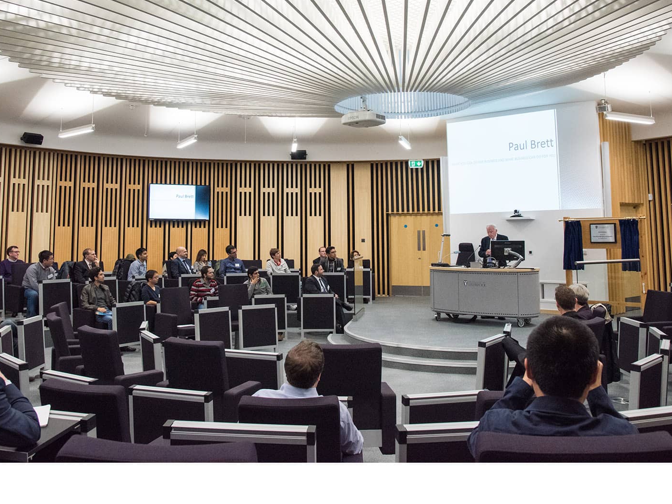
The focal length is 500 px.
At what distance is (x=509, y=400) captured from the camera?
6.14ft

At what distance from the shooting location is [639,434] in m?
1.29

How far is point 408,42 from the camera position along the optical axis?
20.0 feet

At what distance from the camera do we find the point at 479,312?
27.4 feet

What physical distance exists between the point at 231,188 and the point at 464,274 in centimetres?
848

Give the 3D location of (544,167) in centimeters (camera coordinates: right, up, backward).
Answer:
(448, 184, -1106)

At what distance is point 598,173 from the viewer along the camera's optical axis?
10795 mm

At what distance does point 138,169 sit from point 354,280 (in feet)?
24.2

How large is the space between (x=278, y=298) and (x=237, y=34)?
152 inches

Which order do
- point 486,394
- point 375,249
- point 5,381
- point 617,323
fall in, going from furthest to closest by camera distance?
1. point 375,249
2. point 617,323
3. point 486,394
4. point 5,381

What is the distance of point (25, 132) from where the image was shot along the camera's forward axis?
11517 mm

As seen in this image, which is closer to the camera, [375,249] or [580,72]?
[580,72]

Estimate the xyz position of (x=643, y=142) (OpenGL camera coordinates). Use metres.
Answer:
(7.54, 2.70, -12.72)

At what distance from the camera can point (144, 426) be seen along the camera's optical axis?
9.38ft

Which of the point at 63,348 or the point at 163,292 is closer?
the point at 63,348

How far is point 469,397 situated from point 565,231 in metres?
8.71

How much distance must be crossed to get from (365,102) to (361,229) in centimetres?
699

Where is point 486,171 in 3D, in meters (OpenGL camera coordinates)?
(3.40, 1.84, -11.48)

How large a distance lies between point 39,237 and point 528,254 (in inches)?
465

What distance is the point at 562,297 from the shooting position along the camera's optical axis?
4238 mm

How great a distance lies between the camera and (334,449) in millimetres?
2175

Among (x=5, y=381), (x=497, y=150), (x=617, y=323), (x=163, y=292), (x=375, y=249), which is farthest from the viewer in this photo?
(x=375, y=249)

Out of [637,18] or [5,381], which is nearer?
[5,381]
